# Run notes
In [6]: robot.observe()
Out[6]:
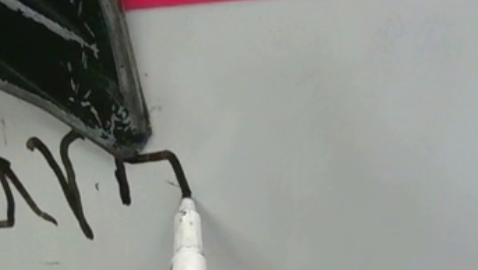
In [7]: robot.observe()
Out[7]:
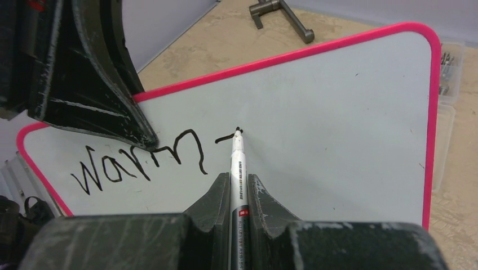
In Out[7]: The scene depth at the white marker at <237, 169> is 0.139 meters.
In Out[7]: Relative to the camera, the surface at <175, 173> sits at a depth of 0.207 meters.
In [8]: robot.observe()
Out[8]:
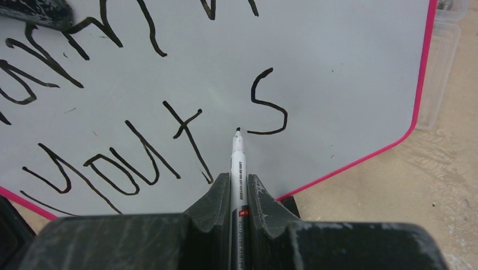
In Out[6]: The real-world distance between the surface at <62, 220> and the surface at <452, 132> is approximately 0.114 meters.
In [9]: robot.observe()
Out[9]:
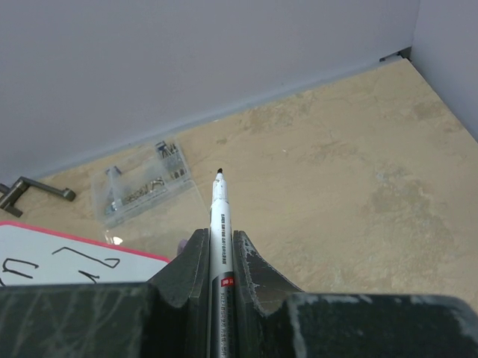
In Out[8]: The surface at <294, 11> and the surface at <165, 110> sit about 0.111 meters from each other.
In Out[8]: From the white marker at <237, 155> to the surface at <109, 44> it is 0.101 meters.
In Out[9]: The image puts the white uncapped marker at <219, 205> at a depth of 0.153 meters.
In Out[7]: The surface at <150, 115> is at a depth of 0.189 meters.
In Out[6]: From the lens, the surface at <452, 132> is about 0.171 meters away.
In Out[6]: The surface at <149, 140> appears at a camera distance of 0.167 meters.
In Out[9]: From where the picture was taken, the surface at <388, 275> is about 0.437 meters away.
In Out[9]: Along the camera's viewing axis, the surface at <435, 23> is 0.574 meters out.
